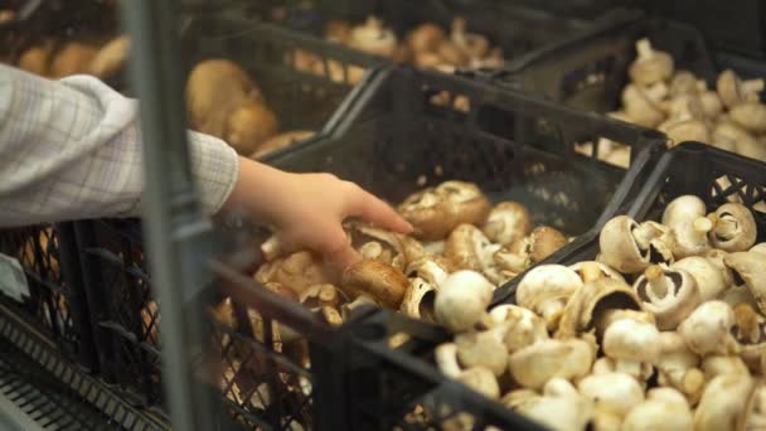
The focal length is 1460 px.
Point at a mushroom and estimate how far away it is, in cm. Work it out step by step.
Pixel: (445, 209)
Endpoints: (402, 216), (486, 199)
Size in pixels = √((486 - 402)² + (216 - 199)²) = 86 px
Real size ≈ 7.2 cm
Depth = focal length · real size / size in pixels = 1460 · 7.2 / 86 = 122.2 cm
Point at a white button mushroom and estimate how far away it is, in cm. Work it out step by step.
Pixel: (551, 362)
Endpoints: (509, 369), (594, 353)
Size in pixels = √((594 - 509)² + (369 - 353)²) = 86 px
Real size ≈ 5.6 cm
Depth = focal length · real size / size in pixels = 1460 · 5.6 / 86 = 95.1 cm
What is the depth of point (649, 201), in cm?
113.7
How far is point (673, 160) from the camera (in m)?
1.148
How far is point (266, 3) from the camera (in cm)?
157.2
